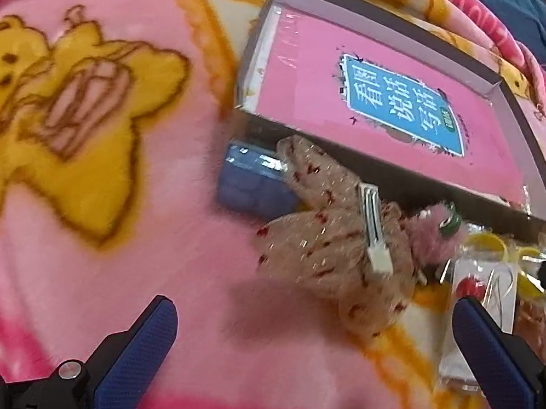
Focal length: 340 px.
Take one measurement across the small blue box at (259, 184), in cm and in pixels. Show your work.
Actual size ≈ 3.7 cm
Opposite edges: (249, 217), (270, 150)
Size in the image = √((270 - 249)² + (217 - 150)²) = 70 px
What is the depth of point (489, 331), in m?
0.085
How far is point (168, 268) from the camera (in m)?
0.142
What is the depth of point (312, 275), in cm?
12.6
